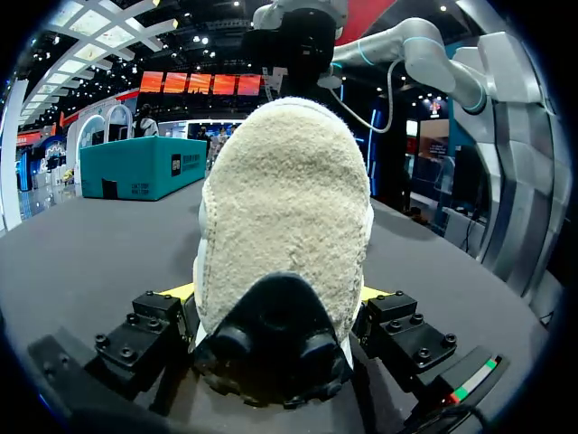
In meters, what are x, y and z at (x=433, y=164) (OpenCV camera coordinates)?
(2.773, -0.945, 2.598)

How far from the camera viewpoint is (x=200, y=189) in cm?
49.1

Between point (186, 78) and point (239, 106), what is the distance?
191.6 centimetres

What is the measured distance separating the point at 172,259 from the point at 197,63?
6011 mm

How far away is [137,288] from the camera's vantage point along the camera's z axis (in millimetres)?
120

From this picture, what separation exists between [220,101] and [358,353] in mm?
5505

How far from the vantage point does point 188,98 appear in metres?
4.069

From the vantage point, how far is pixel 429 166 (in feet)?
8.808

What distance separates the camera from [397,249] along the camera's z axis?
0.790ft

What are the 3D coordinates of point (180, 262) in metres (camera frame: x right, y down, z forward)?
(-0.103, 0.048, 0.171)

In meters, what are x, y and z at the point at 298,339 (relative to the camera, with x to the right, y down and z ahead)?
(0.004, 0.034, 0.044)

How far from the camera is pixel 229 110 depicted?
4.417m

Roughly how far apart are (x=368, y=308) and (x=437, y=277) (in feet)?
0.590

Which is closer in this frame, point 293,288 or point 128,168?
point 293,288

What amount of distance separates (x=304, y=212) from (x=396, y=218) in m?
0.442

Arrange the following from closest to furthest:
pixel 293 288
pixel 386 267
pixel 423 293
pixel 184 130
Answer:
pixel 293 288
pixel 423 293
pixel 386 267
pixel 184 130

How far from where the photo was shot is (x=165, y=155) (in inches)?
14.34

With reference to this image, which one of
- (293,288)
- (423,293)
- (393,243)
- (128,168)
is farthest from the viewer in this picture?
(128,168)

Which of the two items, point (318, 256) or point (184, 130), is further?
point (184, 130)

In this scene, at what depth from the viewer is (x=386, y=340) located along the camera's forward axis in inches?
2.18

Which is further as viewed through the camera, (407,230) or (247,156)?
(407,230)

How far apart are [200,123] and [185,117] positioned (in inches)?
19.99

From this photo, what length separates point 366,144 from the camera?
235.8 cm
